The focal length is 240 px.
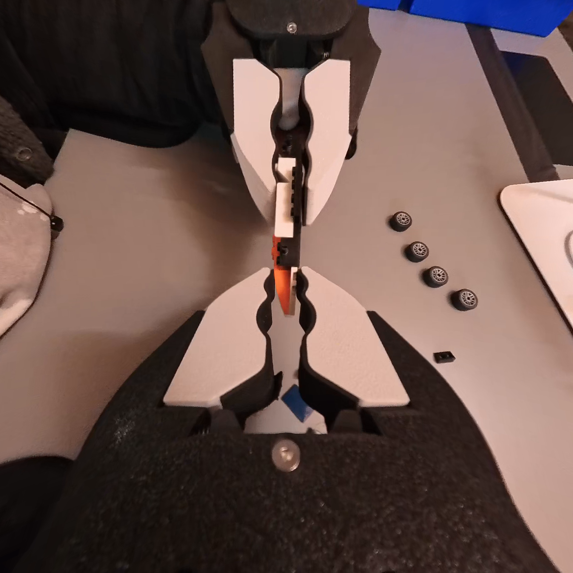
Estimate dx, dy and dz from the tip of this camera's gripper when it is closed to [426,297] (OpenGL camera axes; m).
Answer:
(0.139, -0.020, -0.095)

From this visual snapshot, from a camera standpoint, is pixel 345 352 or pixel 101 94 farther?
pixel 101 94

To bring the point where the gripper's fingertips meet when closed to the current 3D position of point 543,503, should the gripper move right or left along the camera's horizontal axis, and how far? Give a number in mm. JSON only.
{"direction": "right", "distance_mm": 200}

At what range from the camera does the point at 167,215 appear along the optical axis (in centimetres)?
24.2

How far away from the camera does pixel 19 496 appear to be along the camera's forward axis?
0.145 m

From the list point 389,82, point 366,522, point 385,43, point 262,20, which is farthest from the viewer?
point 385,43

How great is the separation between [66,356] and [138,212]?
141mm

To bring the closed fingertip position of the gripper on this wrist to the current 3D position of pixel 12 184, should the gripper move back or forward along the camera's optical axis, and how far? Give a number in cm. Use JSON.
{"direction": "forward", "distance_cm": 5.1}

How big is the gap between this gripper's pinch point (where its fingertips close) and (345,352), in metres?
0.076

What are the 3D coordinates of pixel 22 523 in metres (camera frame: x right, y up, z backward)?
(-0.154, -0.138, -0.140)

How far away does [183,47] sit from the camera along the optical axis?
0.703 feet

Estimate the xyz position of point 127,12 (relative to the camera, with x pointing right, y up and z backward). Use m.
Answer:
(-0.136, 0.234, -0.205)

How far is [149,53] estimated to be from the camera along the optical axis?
0.219 m

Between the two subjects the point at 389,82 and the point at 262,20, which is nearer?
the point at 262,20

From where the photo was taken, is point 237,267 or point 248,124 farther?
point 237,267

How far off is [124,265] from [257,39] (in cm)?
19.8

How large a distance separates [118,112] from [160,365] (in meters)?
0.308

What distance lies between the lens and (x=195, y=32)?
20.6 cm

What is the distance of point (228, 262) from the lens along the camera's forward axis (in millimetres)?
231

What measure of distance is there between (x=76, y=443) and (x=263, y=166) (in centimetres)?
22.9

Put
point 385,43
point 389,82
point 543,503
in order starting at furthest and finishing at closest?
1. point 385,43
2. point 389,82
3. point 543,503

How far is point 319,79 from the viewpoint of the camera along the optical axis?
137mm

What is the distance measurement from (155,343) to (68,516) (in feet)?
0.557

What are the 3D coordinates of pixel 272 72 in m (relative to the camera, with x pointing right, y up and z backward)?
(-0.008, 0.122, -0.137)

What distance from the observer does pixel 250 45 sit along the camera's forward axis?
13.7 cm

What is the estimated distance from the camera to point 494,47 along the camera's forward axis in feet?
1.357

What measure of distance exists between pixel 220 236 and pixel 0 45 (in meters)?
0.229
